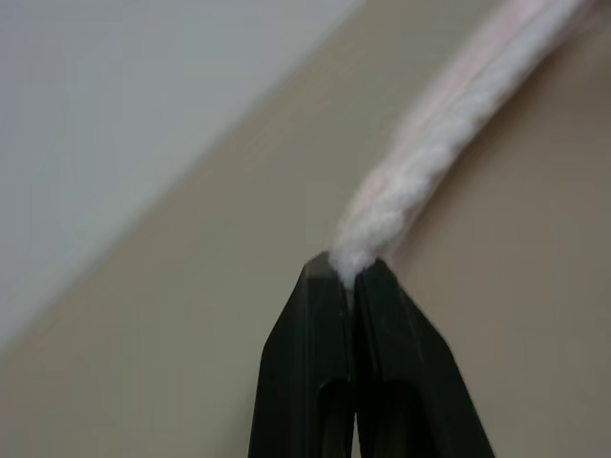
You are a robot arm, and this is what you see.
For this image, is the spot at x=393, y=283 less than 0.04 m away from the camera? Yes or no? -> No
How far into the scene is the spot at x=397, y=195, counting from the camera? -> 89 mm
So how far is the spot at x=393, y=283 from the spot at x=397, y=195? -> 24 mm
